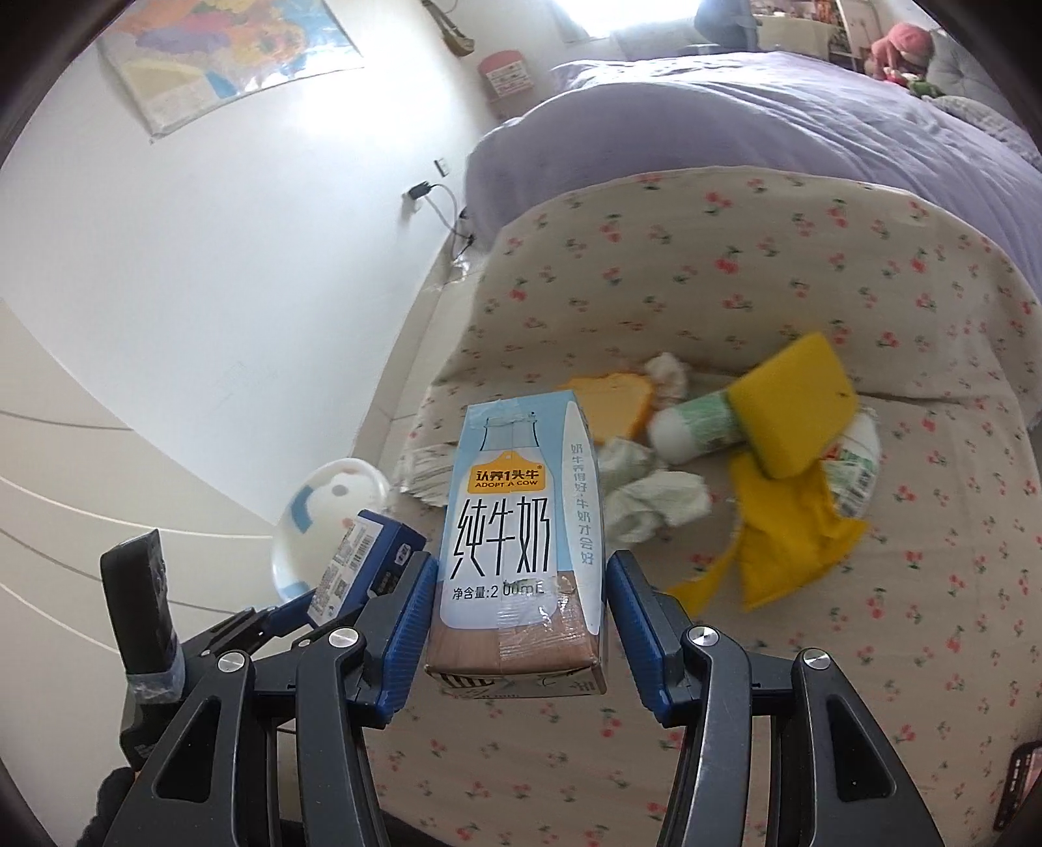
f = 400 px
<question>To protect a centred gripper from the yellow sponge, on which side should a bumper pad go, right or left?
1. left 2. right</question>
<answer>2</answer>
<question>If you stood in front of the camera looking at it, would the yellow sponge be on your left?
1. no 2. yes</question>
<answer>2</answer>
